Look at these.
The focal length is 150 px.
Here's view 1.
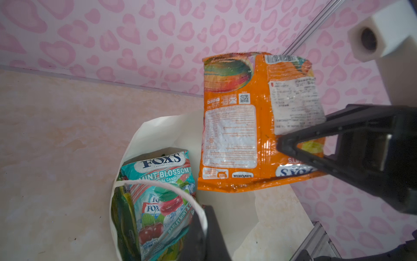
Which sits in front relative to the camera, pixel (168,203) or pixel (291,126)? pixel (291,126)
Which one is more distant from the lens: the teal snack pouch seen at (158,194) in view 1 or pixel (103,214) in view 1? pixel (103,214) in view 1
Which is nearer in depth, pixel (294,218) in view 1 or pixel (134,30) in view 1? pixel (134,30) in view 1
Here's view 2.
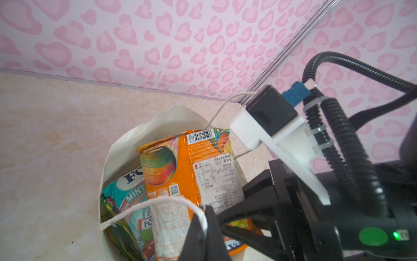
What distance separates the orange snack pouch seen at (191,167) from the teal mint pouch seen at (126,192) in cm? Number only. 10.9
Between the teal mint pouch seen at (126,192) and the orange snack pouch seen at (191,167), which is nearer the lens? orange snack pouch
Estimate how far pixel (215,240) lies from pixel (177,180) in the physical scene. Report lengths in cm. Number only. 11.7
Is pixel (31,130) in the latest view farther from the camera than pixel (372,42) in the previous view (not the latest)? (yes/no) yes
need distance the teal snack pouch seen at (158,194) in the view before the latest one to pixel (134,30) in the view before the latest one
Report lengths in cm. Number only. 46.7
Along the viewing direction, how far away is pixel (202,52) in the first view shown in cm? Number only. 59.9
